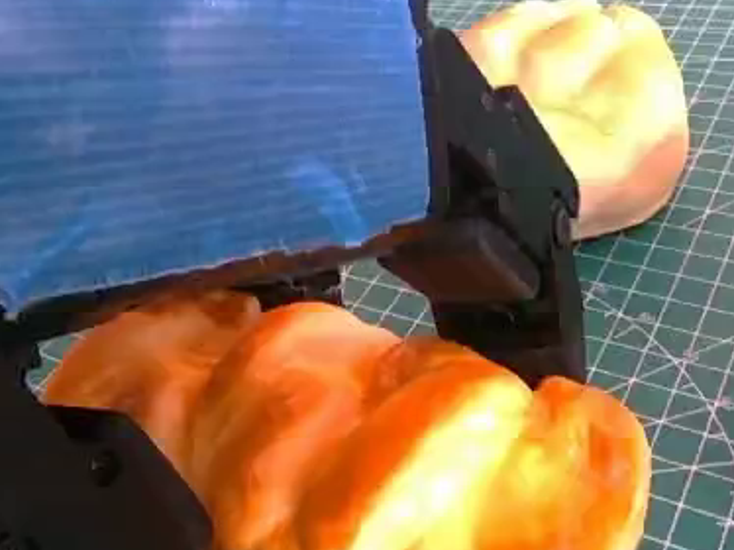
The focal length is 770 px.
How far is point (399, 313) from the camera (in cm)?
20.6
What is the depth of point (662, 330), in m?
0.190
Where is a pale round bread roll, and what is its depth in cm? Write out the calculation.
Location: (583, 83)
Edge pixels: (540, 0), (661, 207)
Size in the image = sqrt((661 - 540)**2 + (207 - 0)**2) = 240 px
Physical size ~ 6.6 cm
Depth = focal length * physical size / size in the image = 770 * 6.6 / 240 = 21.2 cm
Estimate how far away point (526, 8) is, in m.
0.209
